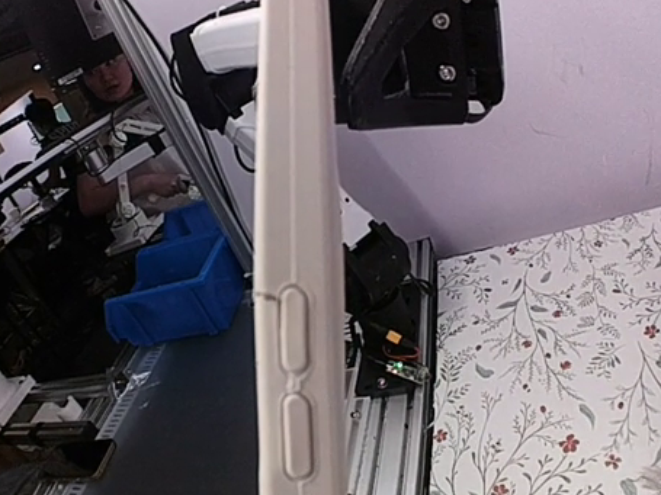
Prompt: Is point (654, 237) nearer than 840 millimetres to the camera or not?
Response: Yes

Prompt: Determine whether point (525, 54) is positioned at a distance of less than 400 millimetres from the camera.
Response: No

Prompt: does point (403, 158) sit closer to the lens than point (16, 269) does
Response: Yes

